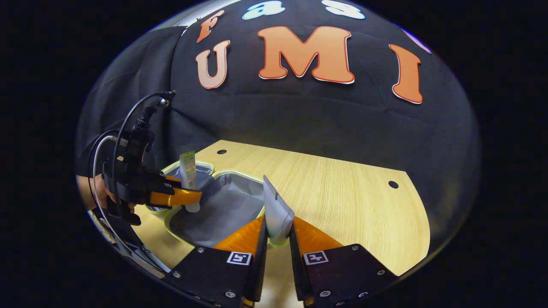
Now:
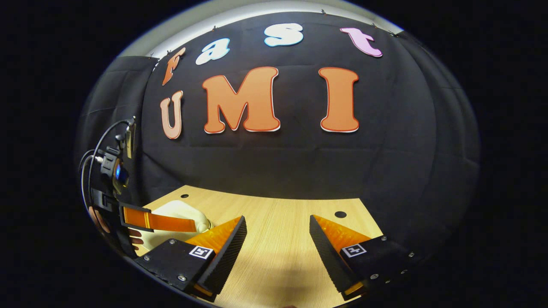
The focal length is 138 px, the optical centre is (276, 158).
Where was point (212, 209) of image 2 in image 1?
[259, 166]
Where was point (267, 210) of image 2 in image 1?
[324, 171]
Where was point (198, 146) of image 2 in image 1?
[247, 93]
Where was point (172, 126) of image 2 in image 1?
[212, 75]
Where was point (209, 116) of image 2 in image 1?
[267, 62]
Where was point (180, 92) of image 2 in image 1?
[227, 41]
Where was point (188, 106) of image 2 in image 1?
[236, 55]
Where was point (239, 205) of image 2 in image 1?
[290, 162]
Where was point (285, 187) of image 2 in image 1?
[345, 147]
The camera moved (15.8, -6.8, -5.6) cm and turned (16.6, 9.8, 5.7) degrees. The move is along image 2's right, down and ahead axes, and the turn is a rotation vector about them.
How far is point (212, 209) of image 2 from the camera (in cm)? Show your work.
Same point in image 1: (259, 166)
Lens distortion: too large to triangulate
Depth ≈ 56.7 cm
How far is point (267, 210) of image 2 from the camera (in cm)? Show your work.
Same point in image 1: (324, 171)
Lens distortion: too large to triangulate
Depth ≈ 58.3 cm
